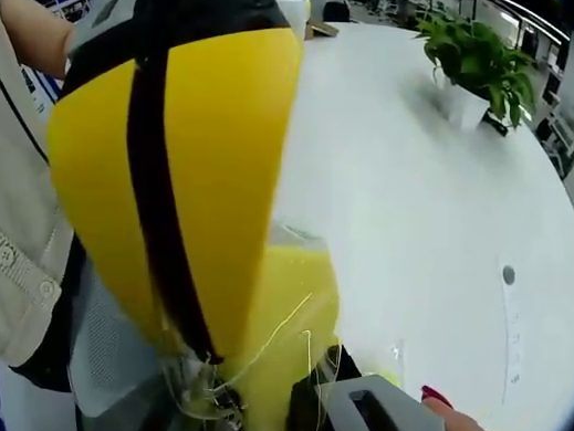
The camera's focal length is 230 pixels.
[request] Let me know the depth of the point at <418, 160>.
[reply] 443 mm
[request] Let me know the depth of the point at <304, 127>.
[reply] 524 mm
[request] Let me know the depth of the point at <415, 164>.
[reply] 439 mm
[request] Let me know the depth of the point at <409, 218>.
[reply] 376 mm
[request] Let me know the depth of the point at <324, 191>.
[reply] 421 mm
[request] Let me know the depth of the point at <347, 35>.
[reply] 954 mm
